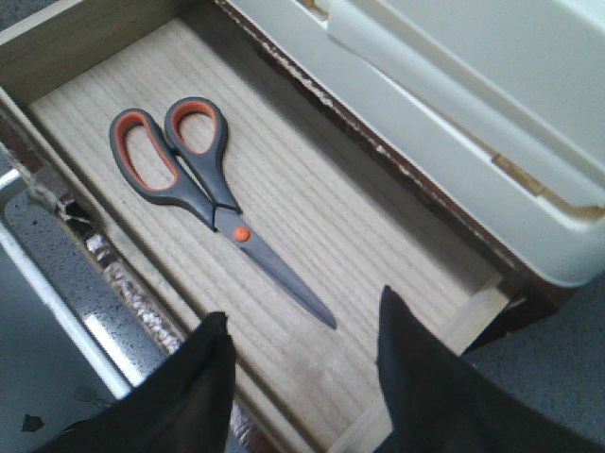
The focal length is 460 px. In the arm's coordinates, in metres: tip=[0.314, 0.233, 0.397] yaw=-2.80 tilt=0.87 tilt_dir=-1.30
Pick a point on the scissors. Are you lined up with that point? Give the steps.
Scissors: pixel (213, 205)
Going straight down, the gripper lands at: (289, 414)
Error right in the image ≈ -0.048 m
Error up in the image ≈ 0.118 m
Image right, in the arm's axes = (cos(yaw), sin(yaw)) = (cos(-2.80), sin(-2.80)) = (-0.942, -0.335)
Image up, in the arm's axes = (-sin(yaw), cos(yaw)) = (0.335, -0.942)
Move = error right · image right + error up · image up = -0.048 · (-0.942, -0.335) + 0.118 · (0.335, -0.942) = (0.085, -0.095) m
Target = tip + move = (0.314, 0.233) + (0.085, -0.095) = (0.399, 0.138) m
Length of the move = √(0.085² + (-0.095)²) = 0.127 m
Lined up (within 0.02 m)? 0.127 ≥ 0.02, so no
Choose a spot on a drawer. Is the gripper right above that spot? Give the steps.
Drawer: pixel (82, 61)
Going straight down, the gripper lands at: (289, 414)
Error right in the image ≈ -0.145 m
Error up in the image ≈ 0.223 m
Image right, in the arm's axes = (cos(yaw), sin(yaw)) = (cos(-2.80), sin(-2.80)) = (-0.942, -0.335)
Image up, in the arm's axes = (-sin(yaw), cos(yaw)) = (0.335, -0.942)
Move = error right · image right + error up · image up = -0.145 · (-0.942, -0.335) + 0.223 · (0.335, -0.942) = (0.211, -0.161) m
Target = tip + move = (0.314, 0.233) + (0.211, -0.161) = (0.525, 0.072) m
Length of the move = √(0.211² + (-0.161)²) = 0.265 m
Lined up (within 0.02 m)? 0.265 ≥ 0.02, so no
